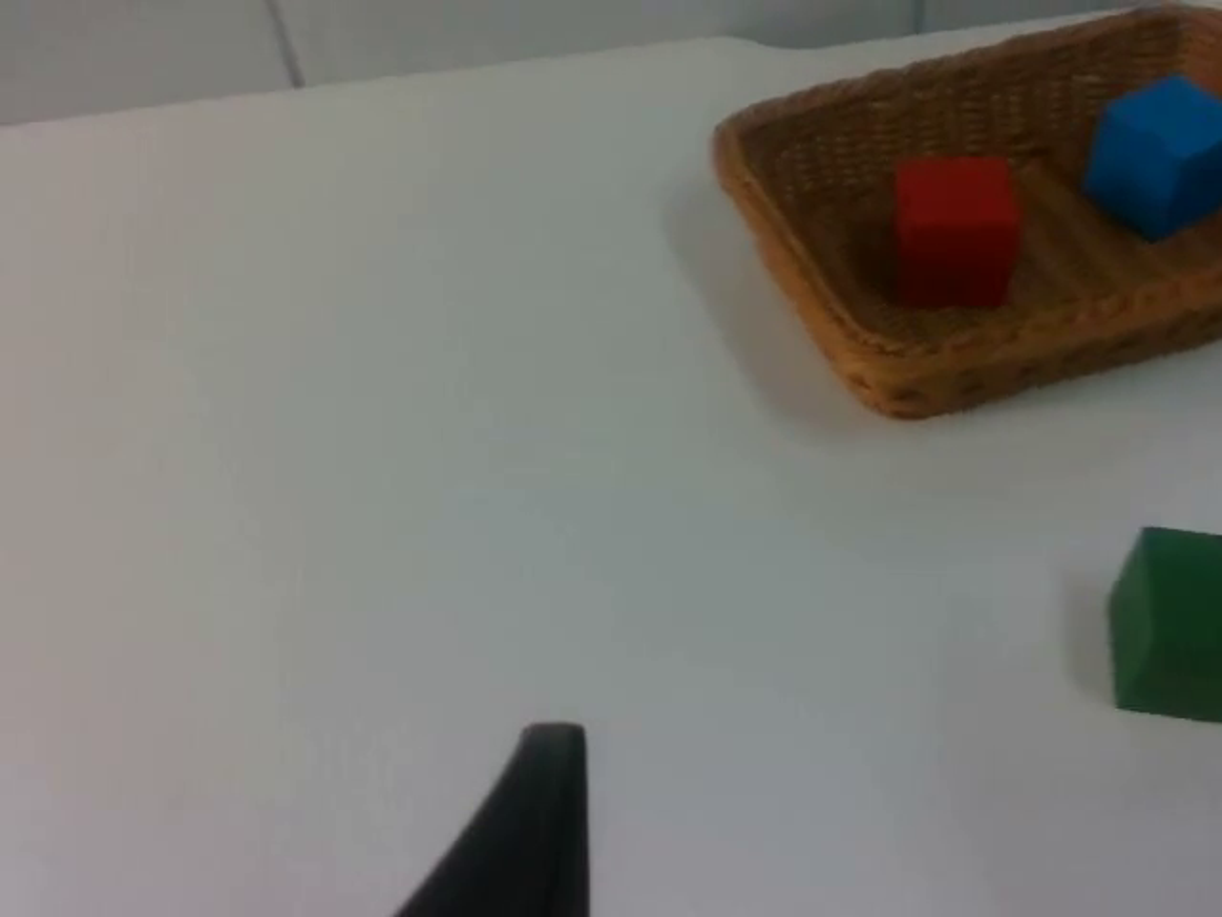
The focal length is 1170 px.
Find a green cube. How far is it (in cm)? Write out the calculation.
Location: (1165, 610)
Edge pixels: (1165, 530), (1165, 715)
Apparent span = 715 − 530 = 185 px
Actual span ≈ 6.7 cm
Depth = focal length × actual span / apparent span = 1170 × 6.7 / 185 = 42.4 cm
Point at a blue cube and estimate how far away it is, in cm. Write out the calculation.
Location: (1156, 153)
Edge pixels: (1153, 85), (1153, 239)
Apparent span = 239 − 85 = 154 px
Actual span ≈ 7.4 cm
Depth = focal length × actual span / apparent span = 1170 × 7.4 / 154 = 56.2 cm
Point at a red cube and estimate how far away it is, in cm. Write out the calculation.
Location: (957, 205)
Edge pixels: (958, 159), (958, 306)
Apparent span = 306 − 159 = 147 px
Actual span ≈ 6.7 cm
Depth = focal length × actual span / apparent span = 1170 × 6.7 / 147 = 53.3 cm
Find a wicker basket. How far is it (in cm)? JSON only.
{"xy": [1089, 268], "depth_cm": 57.3}
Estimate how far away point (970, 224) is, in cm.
52.1
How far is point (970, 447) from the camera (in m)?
0.519
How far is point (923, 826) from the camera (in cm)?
41.0
